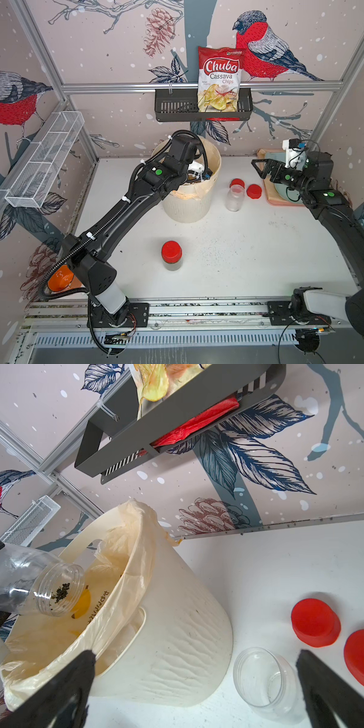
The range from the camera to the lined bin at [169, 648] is 0.276 m.
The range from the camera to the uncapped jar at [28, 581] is 0.241 m.
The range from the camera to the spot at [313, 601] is 0.339 m.
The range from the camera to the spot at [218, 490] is 0.552 m.
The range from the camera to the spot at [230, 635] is 0.414 m.
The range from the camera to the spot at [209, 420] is 0.252 m.
